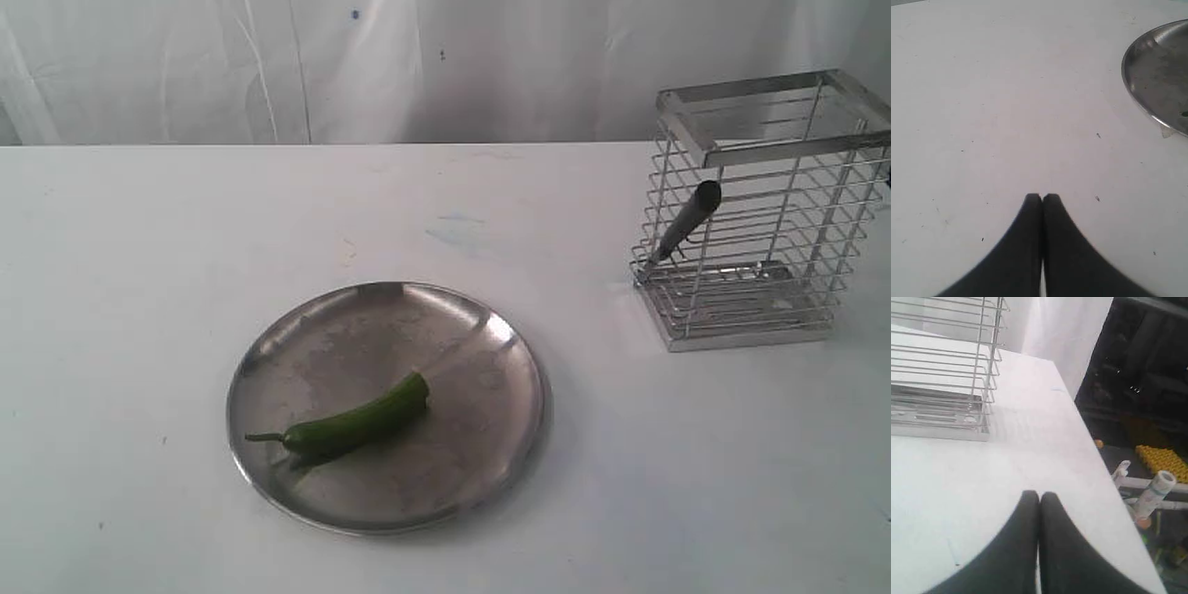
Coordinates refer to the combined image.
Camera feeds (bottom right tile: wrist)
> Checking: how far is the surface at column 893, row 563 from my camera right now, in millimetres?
The depth is 274 millimetres.
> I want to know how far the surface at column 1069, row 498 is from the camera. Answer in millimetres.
I'd say 399 millimetres.
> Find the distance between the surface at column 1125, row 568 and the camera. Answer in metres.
0.335 metres from the camera.
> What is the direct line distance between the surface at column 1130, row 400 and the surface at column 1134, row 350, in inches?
approx 14.1 inches
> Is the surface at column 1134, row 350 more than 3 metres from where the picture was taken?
no
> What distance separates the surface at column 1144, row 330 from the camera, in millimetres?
1945 millimetres, roughly.
